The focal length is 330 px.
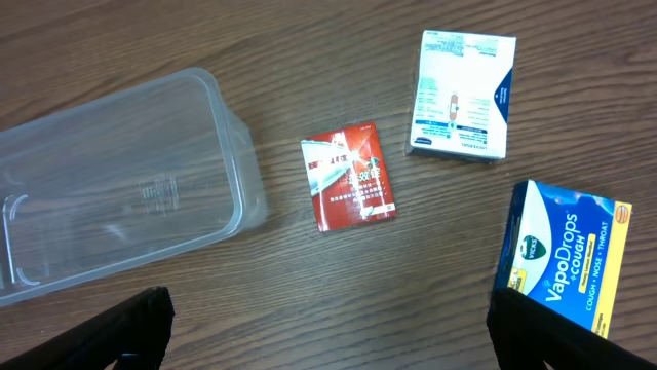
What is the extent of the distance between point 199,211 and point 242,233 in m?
0.052

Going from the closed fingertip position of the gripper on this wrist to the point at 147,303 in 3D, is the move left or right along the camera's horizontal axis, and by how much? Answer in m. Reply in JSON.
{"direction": "left", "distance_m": 0.045}

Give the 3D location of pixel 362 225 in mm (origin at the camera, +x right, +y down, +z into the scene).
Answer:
(36, 40, 319)

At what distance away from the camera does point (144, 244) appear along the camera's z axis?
1.138 ft

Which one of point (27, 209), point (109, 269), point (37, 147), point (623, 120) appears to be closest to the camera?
point (109, 269)

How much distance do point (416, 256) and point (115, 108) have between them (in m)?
0.297

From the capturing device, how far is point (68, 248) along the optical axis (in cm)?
35.8

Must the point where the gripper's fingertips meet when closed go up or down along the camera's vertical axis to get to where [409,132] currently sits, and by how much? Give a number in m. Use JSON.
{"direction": "up", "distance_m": 0.081}

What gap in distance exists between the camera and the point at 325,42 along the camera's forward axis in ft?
1.137

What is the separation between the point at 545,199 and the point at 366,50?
21.5cm

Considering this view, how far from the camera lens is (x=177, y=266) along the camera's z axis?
0.339m

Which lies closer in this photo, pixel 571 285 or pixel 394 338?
pixel 571 285

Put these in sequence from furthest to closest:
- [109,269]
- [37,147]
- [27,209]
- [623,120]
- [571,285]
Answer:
1. [27,209]
2. [37,147]
3. [623,120]
4. [571,285]
5. [109,269]

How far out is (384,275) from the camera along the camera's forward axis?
1.019 feet

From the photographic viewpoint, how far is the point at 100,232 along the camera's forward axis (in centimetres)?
35.5

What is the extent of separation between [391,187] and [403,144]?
0.044 meters

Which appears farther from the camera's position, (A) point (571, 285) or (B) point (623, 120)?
(B) point (623, 120)

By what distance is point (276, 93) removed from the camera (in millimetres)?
347

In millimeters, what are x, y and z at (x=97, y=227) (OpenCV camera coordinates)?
(-246, 47, 356)

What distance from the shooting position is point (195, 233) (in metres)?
0.340

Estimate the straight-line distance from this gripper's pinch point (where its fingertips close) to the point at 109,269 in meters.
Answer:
0.219

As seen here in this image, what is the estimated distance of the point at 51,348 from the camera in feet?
0.200

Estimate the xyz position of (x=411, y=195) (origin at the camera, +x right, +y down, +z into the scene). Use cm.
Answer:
(8.1, 1.2, 31.6)

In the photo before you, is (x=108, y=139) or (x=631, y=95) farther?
(x=108, y=139)

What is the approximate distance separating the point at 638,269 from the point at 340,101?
0.302m

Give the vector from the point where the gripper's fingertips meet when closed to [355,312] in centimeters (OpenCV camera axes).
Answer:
(2.8, 8.6, 21.5)

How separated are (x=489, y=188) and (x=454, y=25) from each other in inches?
6.53
